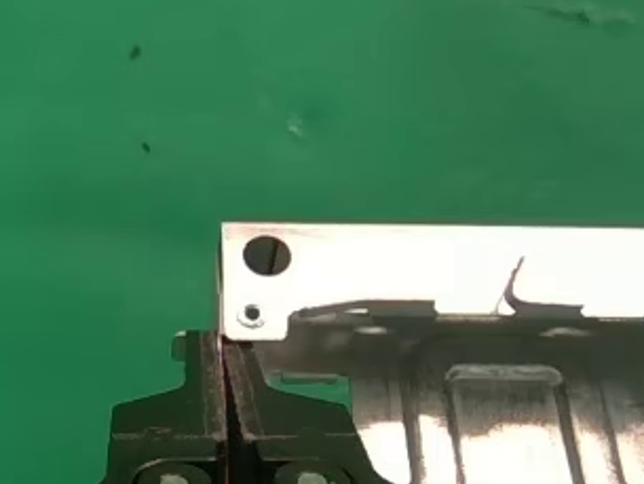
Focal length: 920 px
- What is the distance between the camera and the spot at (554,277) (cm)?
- Approximately 16.3 cm.
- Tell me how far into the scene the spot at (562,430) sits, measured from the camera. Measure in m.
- About 0.167 m.
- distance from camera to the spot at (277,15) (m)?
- 0.252 m, roughly.
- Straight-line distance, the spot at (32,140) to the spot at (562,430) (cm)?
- I'd say 15.1 cm.
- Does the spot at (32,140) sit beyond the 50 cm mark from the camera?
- Nope
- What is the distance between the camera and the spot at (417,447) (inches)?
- The depth is 6.4 in.
